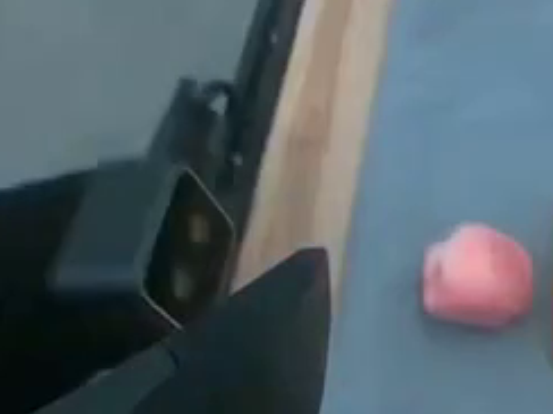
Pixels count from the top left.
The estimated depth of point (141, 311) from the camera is 20.6 centimeters.
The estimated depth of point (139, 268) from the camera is 20.2 centimeters.
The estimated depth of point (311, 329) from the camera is 9.4 centimeters.
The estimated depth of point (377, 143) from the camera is 26.4 centimeters.
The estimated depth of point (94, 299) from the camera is 20.5 centimeters.
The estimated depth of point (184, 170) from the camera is 22.0 centimeters.
